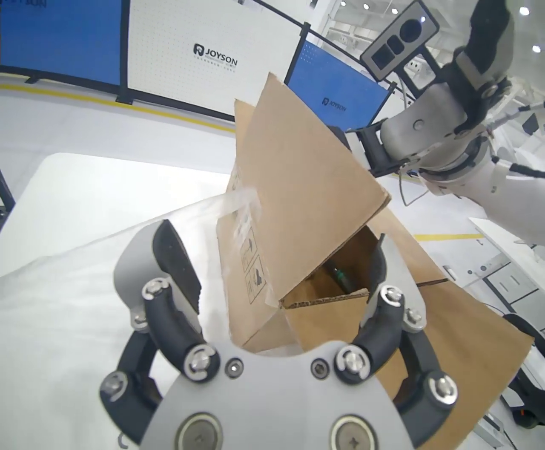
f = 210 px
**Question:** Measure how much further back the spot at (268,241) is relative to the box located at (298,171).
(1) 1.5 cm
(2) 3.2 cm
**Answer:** (2) 3.2 cm

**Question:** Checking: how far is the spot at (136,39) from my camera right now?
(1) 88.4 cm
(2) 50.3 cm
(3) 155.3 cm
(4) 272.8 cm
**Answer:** (3) 155.3 cm

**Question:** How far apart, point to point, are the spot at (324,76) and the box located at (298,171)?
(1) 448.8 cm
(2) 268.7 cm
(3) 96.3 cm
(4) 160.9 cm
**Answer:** (2) 268.7 cm

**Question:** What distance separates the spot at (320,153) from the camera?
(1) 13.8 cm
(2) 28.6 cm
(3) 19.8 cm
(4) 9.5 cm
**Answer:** (1) 13.8 cm

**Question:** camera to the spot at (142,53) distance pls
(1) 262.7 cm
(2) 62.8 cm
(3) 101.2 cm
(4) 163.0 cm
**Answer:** (4) 163.0 cm

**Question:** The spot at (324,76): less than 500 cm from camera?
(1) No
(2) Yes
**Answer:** (2) Yes

